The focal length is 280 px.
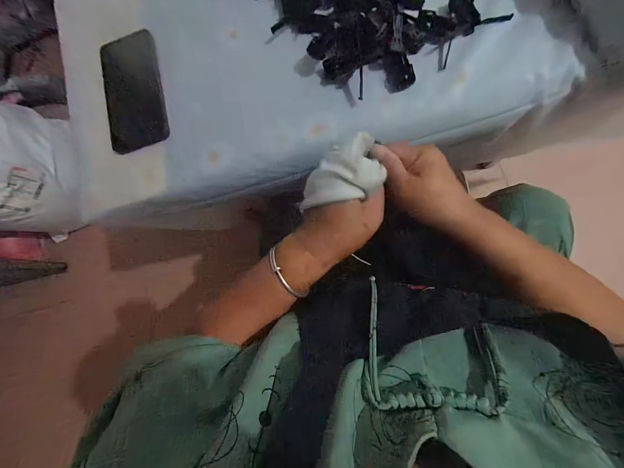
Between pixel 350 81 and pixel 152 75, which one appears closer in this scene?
pixel 350 81

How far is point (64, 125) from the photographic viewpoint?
2.658 feet

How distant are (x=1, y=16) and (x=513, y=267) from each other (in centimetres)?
164.2

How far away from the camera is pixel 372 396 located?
184mm

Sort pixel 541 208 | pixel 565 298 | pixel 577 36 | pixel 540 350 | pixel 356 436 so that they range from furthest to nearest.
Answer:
pixel 541 208
pixel 577 36
pixel 565 298
pixel 540 350
pixel 356 436

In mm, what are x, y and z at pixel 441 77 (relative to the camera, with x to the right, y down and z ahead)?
(150, -180, 318)

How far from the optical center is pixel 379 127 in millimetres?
324

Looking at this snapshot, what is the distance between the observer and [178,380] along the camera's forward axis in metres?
0.198

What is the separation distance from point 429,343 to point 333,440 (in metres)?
0.102

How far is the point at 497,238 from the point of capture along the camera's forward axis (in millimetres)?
248

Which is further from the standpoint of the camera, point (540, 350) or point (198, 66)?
point (198, 66)

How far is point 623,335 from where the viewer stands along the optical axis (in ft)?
0.747

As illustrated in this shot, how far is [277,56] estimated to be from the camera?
1.163 feet

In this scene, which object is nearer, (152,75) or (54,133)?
(152,75)

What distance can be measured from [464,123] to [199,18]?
0.372 m

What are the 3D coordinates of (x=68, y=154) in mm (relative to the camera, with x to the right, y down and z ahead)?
(-720, -236, 815)

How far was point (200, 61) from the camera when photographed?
36.1cm

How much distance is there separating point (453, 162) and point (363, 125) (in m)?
0.122

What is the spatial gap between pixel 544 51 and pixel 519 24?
0.042 meters

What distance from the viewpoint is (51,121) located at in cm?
78.4

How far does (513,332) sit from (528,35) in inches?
12.65

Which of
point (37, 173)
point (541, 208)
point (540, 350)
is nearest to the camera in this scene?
point (540, 350)

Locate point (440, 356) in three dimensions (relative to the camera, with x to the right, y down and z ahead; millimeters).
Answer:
(98, 93, 209)
